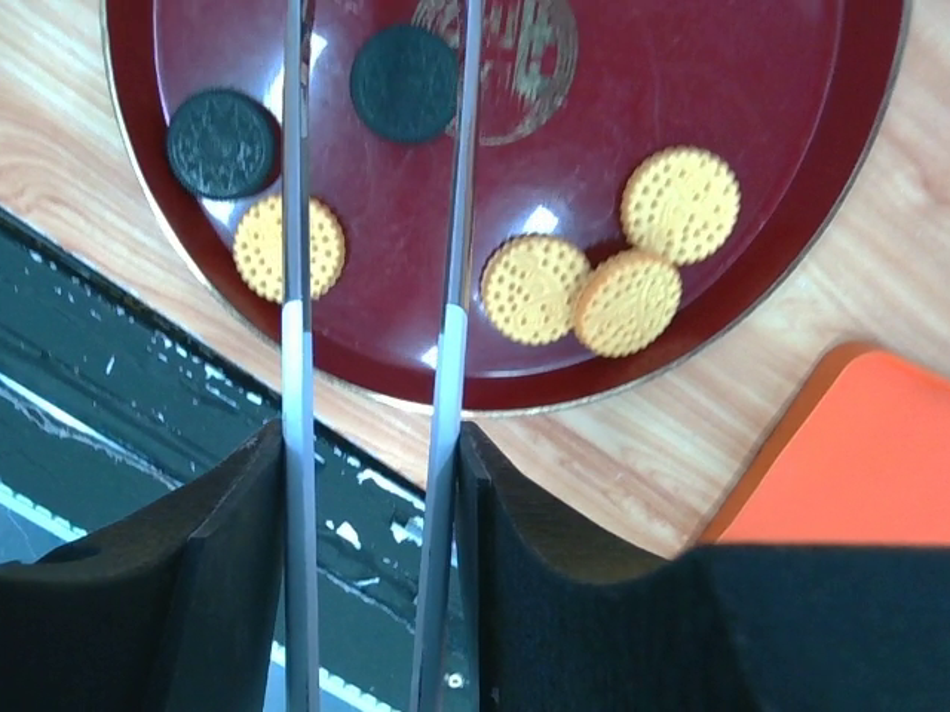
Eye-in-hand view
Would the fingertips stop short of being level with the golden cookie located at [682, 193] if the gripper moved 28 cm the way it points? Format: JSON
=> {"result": false}
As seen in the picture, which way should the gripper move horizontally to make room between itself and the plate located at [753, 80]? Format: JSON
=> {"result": "left"}
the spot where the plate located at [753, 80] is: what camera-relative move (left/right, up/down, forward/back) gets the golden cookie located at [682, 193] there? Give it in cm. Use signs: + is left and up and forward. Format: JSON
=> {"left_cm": -3.0, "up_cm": 4.7, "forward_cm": -0.1}
